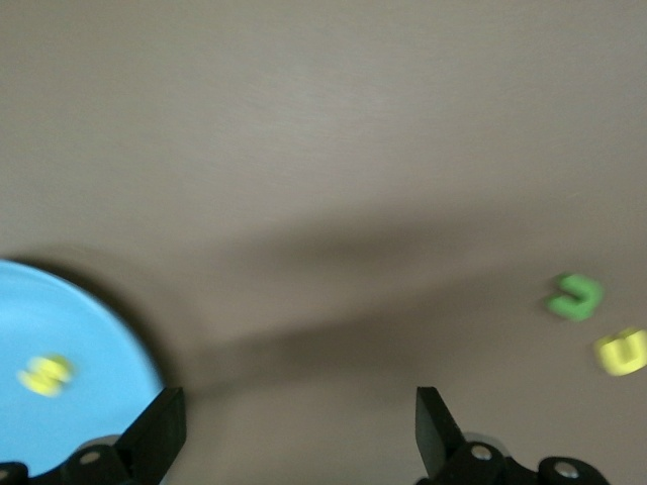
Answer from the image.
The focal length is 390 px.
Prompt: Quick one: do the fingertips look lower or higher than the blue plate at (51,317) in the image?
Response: lower

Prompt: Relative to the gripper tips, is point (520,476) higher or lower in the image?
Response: lower

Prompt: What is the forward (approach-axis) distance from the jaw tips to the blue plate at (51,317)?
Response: approximately 78 millimetres

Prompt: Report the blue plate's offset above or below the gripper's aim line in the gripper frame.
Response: 11 millimetres up

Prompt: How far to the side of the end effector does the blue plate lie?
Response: 161 millimetres left

